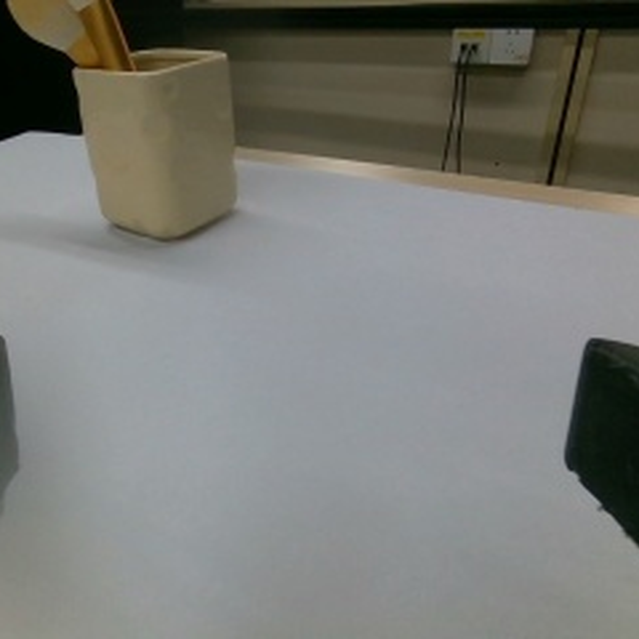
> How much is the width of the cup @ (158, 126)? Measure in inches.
3.8
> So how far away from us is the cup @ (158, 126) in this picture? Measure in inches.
13.7
